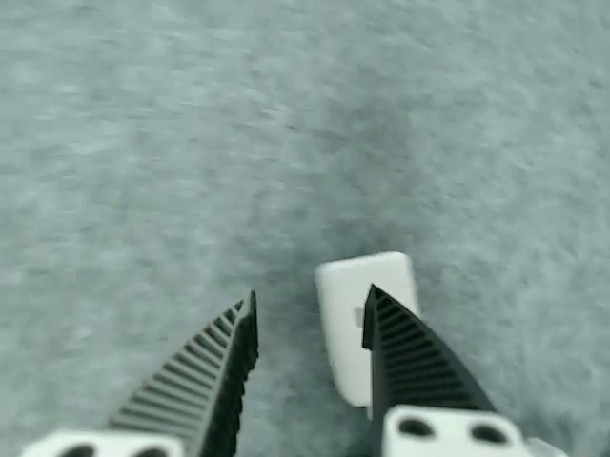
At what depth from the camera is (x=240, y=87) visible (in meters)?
0.185

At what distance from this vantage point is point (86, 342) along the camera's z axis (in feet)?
0.500

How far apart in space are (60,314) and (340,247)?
0.106 meters

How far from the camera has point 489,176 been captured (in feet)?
0.625

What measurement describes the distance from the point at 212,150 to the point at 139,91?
0.039 metres

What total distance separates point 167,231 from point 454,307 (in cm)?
11.7

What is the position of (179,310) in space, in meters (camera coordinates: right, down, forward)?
(-0.046, 0.030, 0.159)

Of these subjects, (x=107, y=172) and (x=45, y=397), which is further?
(x=107, y=172)

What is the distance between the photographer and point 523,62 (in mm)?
209

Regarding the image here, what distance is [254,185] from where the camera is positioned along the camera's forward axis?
17.5cm

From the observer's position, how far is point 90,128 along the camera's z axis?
0.563ft

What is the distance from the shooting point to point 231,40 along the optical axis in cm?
18.9

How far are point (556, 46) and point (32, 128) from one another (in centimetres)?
24.1

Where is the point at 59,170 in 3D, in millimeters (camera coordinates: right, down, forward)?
(-93, -23, 166)

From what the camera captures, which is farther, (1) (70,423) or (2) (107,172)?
(2) (107,172)

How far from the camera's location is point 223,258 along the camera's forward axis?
0.166m
